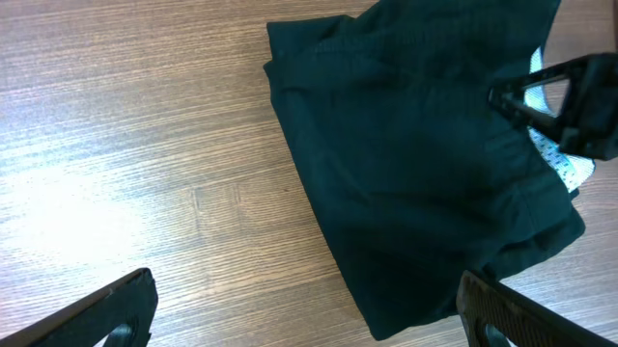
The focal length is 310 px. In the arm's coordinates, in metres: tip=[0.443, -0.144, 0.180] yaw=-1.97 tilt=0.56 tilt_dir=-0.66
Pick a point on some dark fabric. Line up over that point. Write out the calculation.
Dark fabric: at (438, 194)
Where the gripper would land: (273, 228)
Error right in the picture ≈ 0.158 m
Error up in the picture ≈ 0.033 m
Picture right, in the arm's axes = (cos(yaw), sin(yaw)) = (cos(-1.97), sin(-1.97)) = (-0.389, -0.921)
Picture up, in the arm's axes = (-sin(yaw), cos(yaw)) = (0.921, -0.389)
Move = error right × picture right + error up × picture up = 0.158 × (-0.389, -0.921) + 0.033 × (0.921, -0.389) = (-0.031, -0.158) m
New position = tip + move = (0.443, -0.144) + (-0.031, -0.158) = (0.412, -0.302) m
Length of the move = √((-0.031)² + (-0.158)²) = 0.161 m
Lined up to begin with (within 0.02 m)? 0.161 ≥ 0.02, so no
